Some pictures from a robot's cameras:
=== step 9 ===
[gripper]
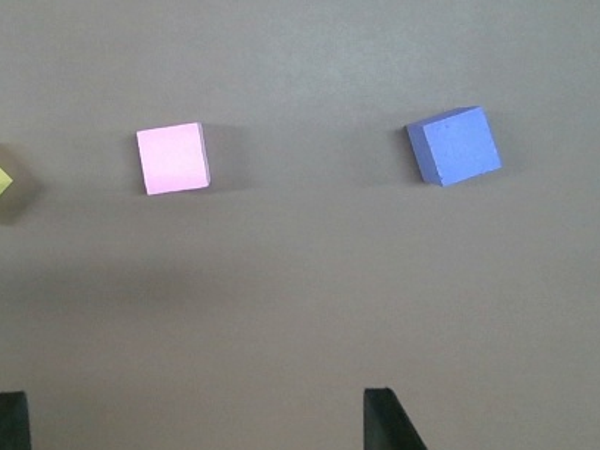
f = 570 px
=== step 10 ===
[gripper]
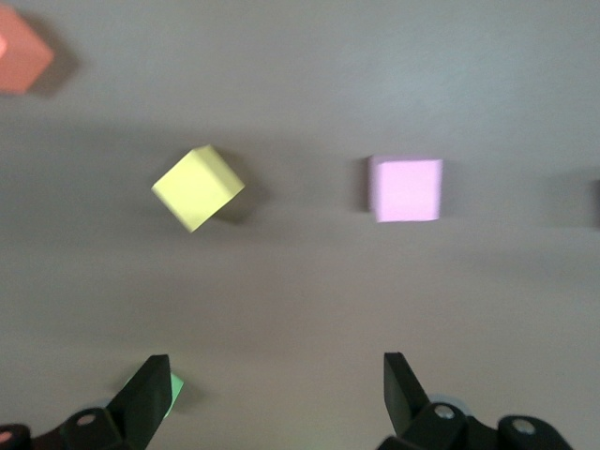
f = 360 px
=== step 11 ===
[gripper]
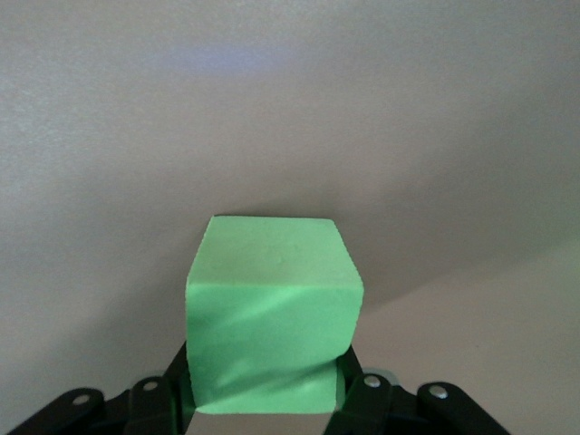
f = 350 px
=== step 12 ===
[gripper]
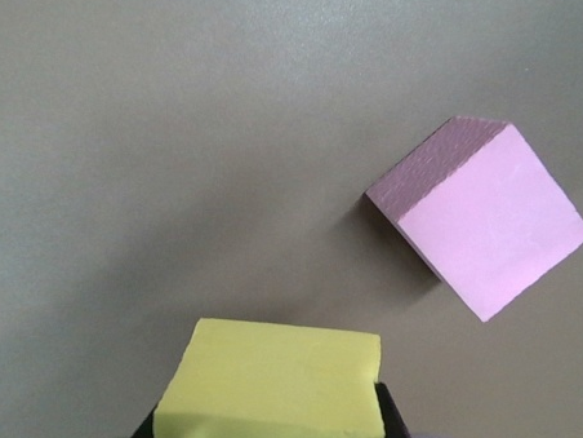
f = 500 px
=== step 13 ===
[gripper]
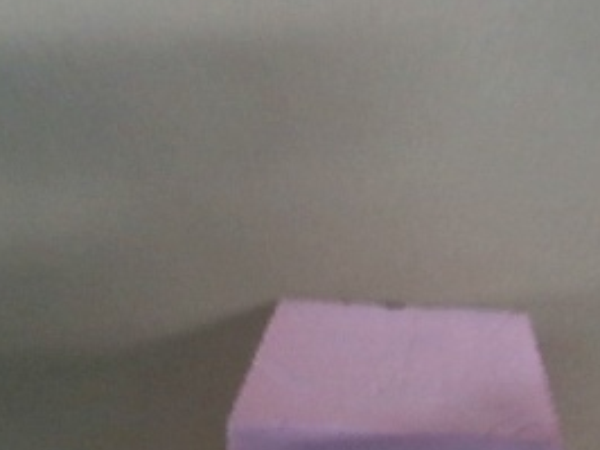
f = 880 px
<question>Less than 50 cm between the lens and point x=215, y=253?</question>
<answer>Yes.</answer>
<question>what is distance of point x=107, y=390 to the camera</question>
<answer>About 23.3 cm.</answer>
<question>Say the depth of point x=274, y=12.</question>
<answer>About 19.9 cm.</answer>
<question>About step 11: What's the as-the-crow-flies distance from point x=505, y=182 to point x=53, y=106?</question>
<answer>About 20.6 cm.</answer>
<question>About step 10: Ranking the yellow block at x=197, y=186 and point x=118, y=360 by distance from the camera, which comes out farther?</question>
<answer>Point x=118, y=360.</answer>
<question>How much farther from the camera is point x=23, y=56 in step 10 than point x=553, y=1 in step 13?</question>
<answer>17.3 cm.</answer>
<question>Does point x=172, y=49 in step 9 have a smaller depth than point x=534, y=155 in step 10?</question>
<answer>No.</answer>
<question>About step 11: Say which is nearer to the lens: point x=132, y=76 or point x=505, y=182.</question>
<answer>Point x=132, y=76.</answer>
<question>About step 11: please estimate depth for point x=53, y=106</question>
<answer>About 13.9 cm.</answer>
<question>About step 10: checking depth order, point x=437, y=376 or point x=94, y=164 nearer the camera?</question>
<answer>Point x=94, y=164.</answer>
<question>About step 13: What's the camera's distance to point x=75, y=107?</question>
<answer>About 21.2 cm.</answer>
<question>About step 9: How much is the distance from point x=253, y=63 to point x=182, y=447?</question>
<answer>About 43.6 cm.</answer>
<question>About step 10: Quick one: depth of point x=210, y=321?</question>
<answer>About 49.5 cm.</answer>
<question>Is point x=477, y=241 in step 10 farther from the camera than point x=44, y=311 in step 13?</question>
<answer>Yes.</answer>
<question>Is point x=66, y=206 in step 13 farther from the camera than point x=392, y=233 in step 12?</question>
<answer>No.</answer>
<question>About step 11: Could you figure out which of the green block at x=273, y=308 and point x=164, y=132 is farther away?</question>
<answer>Point x=164, y=132.</answer>
